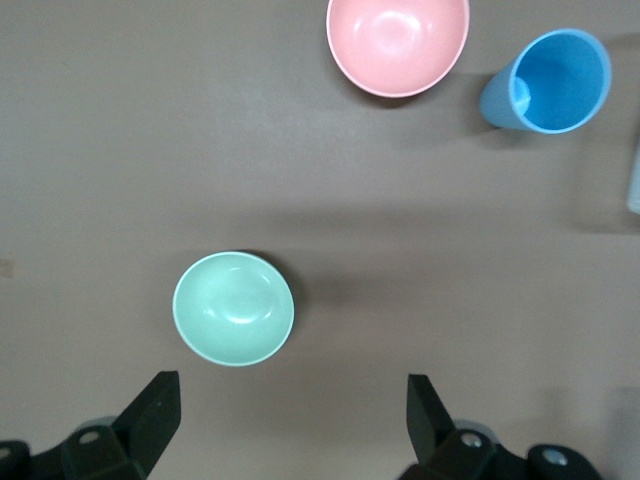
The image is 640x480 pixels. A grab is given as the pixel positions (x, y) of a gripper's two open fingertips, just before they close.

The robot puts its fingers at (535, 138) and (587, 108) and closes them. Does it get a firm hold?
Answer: No

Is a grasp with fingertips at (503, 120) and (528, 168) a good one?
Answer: No

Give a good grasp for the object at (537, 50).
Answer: [[510, 42], [518, 142]]

